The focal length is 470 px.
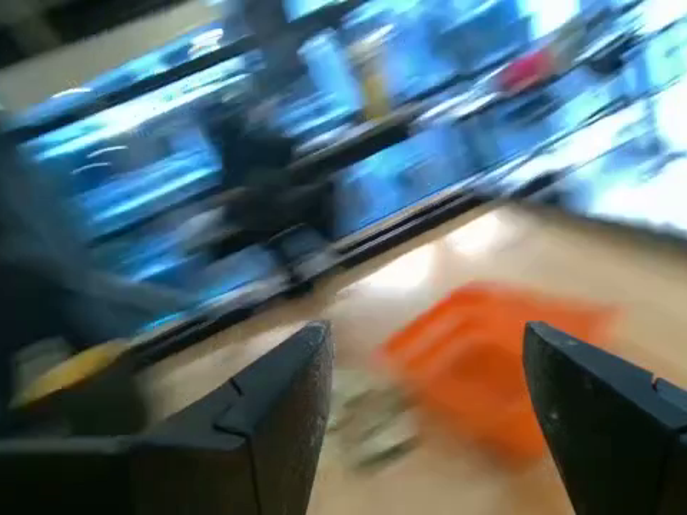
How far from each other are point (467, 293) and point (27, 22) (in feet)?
8.816

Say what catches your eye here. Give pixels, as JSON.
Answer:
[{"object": "basket", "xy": [424, 386]}]

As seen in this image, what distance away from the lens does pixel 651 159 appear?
82.74 inches

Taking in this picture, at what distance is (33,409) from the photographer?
47.4cm

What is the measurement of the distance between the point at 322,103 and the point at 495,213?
1815mm

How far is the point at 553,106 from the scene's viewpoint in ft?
7.708

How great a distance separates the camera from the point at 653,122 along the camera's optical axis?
2.057m

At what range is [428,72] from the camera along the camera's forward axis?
7.769ft

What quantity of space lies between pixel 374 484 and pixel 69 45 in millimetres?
2654

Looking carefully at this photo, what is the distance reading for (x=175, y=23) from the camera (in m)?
2.322

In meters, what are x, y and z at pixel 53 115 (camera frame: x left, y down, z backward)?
(1.387, -0.685, -2.365)

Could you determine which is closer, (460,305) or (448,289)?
(460,305)

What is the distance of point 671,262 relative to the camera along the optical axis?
0.417 m

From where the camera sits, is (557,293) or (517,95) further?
(517,95)

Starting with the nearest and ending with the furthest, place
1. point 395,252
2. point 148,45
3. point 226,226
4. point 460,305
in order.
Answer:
point 460,305 → point 226,226 → point 395,252 → point 148,45

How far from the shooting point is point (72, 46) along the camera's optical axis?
2.323 metres

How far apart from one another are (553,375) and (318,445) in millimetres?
48

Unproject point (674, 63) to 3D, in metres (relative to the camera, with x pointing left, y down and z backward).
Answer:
(-1.549, -0.910, -2.027)
